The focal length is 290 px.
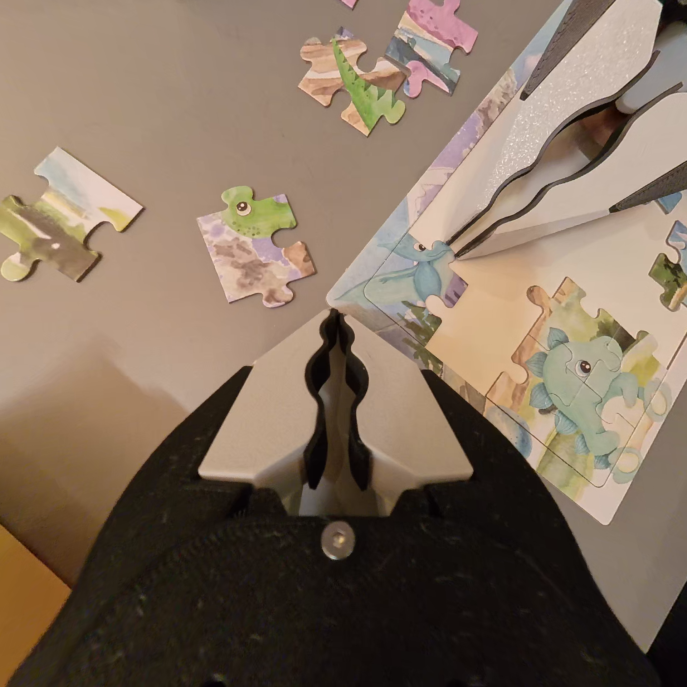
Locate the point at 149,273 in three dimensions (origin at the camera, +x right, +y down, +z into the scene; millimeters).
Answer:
(-95, -34, 141)

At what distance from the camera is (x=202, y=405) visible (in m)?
0.082

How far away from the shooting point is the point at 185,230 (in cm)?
14.5

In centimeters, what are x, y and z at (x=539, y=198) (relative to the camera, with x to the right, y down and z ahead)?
(9.0, -6.6, 13.2)

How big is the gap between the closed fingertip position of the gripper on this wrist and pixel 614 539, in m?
0.212

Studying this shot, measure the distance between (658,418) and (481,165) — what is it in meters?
0.196

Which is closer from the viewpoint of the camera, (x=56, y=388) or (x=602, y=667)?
(x=602, y=667)

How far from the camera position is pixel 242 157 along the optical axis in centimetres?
15.1

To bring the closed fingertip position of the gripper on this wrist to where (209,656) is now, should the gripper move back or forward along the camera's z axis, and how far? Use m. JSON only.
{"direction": "back", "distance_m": 0.114}

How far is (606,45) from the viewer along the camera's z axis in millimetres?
106

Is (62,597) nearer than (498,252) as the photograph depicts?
Yes

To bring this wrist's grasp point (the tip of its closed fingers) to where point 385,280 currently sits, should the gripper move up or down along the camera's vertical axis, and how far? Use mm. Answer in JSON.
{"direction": "up", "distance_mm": 20}

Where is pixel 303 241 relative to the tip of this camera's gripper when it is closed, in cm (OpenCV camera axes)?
(-2.1, -4.0, 0.2)

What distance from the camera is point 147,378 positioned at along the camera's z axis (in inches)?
5.41

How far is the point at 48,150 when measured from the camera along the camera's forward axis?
0.446 ft

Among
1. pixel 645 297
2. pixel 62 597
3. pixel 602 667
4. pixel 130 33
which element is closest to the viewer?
pixel 602 667

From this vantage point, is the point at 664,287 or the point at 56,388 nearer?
the point at 56,388

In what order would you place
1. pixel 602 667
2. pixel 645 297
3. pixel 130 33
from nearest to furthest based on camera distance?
pixel 602 667
pixel 130 33
pixel 645 297

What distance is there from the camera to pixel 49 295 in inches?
5.23

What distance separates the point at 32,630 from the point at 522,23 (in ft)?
1.282

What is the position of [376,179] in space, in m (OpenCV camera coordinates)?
(0.019, -0.092, 0.163)

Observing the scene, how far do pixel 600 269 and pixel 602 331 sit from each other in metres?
0.040

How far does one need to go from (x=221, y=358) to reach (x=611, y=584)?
0.261 m

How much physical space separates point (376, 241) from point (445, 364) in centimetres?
7.9

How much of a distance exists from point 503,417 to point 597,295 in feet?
0.332

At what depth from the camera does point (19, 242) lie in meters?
0.131

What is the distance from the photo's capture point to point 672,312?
0.627 ft
